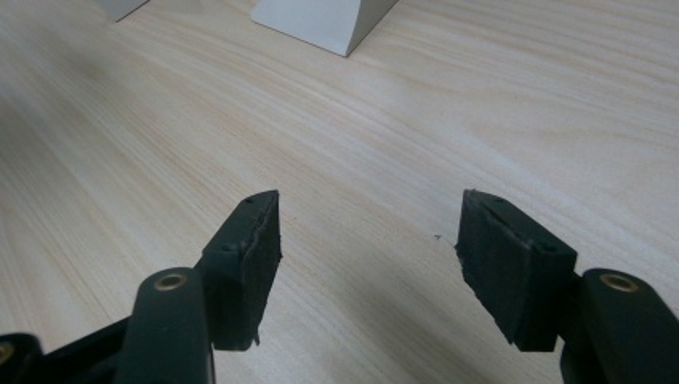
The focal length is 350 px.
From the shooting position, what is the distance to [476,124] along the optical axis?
0.153 m

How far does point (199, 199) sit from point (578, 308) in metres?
0.155

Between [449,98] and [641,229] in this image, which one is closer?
[641,229]

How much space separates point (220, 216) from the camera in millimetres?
162

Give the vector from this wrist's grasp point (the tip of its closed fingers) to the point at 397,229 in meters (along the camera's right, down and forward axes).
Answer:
(0.015, 0.009, 0.028)

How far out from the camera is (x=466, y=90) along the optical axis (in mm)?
162

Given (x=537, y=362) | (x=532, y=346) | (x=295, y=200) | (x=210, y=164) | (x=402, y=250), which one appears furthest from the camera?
(x=210, y=164)

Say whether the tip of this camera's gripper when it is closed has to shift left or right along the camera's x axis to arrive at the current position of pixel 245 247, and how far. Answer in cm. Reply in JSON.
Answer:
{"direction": "left", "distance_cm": 2.7}

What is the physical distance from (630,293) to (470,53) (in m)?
0.141

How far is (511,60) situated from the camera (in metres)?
0.164

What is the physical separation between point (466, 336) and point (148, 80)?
0.743 feet

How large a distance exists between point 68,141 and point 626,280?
26.7 cm

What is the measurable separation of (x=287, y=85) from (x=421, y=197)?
9.8 centimetres

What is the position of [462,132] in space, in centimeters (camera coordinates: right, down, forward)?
(5.4, -2.6, 15.4)

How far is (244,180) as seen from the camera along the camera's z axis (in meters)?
0.168

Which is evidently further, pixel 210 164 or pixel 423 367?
pixel 210 164

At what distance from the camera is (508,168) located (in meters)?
0.141

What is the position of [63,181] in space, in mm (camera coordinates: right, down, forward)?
(-156, -6, 196)

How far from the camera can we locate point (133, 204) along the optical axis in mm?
177

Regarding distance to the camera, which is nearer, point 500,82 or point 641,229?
point 641,229

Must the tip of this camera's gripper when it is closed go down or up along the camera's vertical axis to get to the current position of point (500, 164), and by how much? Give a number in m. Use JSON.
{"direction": "up", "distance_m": 0.018}

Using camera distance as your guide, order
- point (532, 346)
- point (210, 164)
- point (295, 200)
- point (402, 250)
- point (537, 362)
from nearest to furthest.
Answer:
point (532, 346)
point (537, 362)
point (402, 250)
point (295, 200)
point (210, 164)

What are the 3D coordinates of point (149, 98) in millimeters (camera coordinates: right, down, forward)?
(-115, -57, 211)

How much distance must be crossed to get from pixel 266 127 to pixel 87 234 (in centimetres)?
10.6

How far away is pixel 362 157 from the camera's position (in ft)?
0.521

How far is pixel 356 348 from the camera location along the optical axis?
12.5 centimetres

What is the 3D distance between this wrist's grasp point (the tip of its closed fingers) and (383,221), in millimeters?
33
